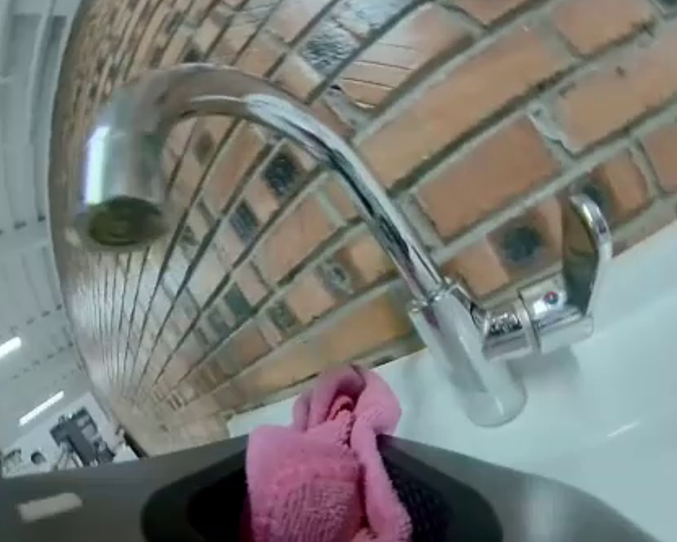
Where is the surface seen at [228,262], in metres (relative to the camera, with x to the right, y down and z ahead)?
(-0.152, -0.014, 0.324)

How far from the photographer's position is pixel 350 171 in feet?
0.460

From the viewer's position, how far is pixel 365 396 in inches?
3.69

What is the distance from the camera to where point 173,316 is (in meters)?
0.447

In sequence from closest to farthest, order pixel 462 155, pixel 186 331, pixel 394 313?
pixel 462 155 → pixel 394 313 → pixel 186 331

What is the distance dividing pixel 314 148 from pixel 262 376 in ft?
1.140

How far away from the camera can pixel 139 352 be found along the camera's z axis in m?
0.655

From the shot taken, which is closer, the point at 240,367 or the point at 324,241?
the point at 324,241

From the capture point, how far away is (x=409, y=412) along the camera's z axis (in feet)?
0.674

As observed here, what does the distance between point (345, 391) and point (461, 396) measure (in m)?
0.112

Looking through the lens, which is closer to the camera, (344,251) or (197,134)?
(344,251)

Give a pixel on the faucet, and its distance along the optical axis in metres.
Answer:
(371, 210), 0.145 metres

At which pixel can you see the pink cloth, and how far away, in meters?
(327, 490), 0.054 meters

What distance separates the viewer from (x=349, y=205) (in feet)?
0.759

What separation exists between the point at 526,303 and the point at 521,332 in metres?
0.017

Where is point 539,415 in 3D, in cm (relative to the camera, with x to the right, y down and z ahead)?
(13.9, 9.2, 12.3)

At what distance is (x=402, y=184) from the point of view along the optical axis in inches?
8.12

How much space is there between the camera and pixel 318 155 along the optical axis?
13.9 centimetres

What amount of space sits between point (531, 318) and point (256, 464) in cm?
14.8
